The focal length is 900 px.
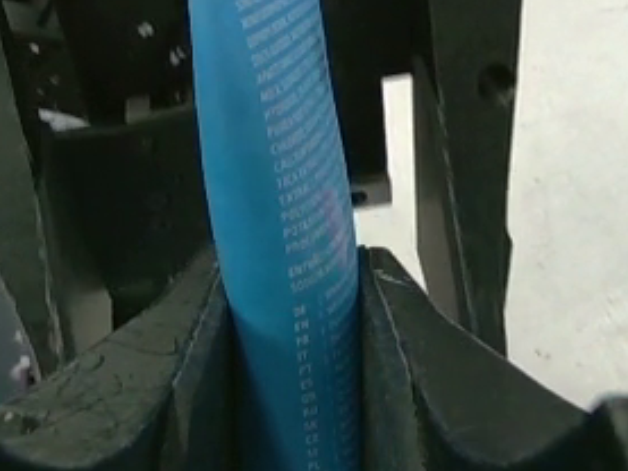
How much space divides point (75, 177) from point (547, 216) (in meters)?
0.454

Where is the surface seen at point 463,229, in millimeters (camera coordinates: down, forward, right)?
(-1, 181, 30)

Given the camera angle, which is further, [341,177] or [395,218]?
[395,218]

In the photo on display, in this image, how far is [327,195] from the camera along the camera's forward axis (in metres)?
0.114

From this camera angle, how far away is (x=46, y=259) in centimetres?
18.1

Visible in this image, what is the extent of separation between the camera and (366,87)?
8.23 inches

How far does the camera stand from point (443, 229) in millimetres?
186

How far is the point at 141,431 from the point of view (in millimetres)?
71

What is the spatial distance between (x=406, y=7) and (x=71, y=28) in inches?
2.91

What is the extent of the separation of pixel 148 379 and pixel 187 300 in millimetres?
26

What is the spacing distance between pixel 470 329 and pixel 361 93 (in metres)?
0.063

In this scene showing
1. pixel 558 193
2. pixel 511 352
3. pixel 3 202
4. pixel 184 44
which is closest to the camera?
pixel 3 202

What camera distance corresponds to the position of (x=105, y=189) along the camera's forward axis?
206 millimetres

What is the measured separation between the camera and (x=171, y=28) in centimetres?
19.7

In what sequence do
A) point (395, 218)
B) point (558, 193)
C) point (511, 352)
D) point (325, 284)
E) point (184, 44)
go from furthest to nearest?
point (395, 218)
point (558, 193)
point (511, 352)
point (184, 44)
point (325, 284)

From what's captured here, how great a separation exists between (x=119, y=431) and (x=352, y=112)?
0.151 metres

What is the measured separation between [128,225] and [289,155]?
0.111 m

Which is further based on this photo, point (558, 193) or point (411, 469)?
point (558, 193)

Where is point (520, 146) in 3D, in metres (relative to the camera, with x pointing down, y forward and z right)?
(-0.065, 0.638, 0.148)

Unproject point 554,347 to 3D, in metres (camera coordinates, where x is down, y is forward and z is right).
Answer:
(0.069, 0.562, 0.149)

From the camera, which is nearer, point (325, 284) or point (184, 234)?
point (325, 284)

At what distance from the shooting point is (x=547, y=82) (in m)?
0.654

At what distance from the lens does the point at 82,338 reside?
0.622ft
